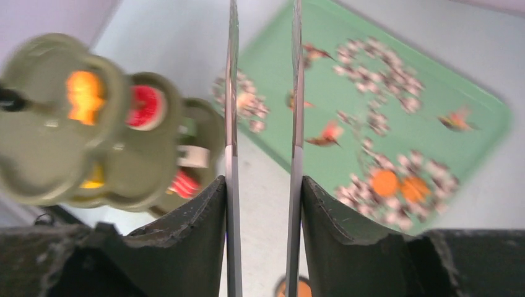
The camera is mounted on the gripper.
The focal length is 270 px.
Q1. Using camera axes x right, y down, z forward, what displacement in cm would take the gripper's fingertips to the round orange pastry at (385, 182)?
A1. [19.9, 3.7, 28.7]

